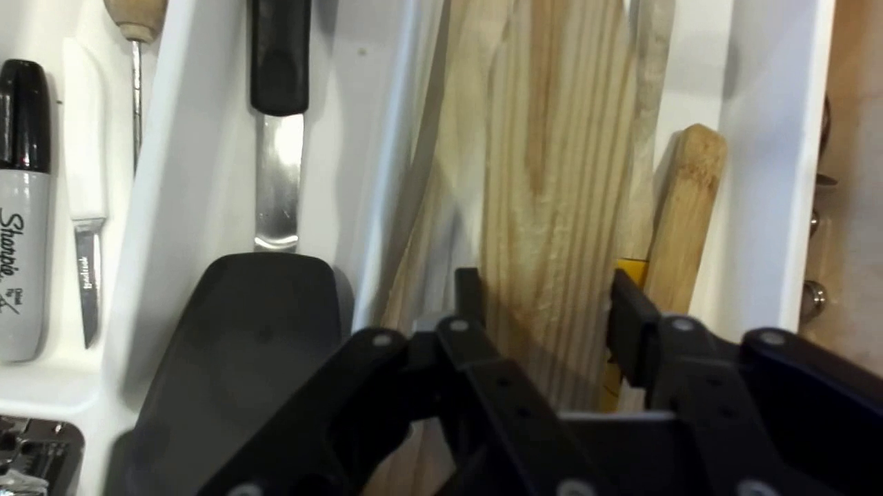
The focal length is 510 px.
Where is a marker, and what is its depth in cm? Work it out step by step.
Pixel: (25, 153)
Opposite edges: (25, 60), (25, 359)
Apparent size = 359 − 60 = 299 px
Real size ≈ 13.8 cm
Distance from the camera = focal length × real size ÷ apparent size = 510 × 13.8 ÷ 299 = 23.5 cm
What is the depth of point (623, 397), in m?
0.22
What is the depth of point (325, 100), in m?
0.26
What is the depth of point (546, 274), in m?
0.15
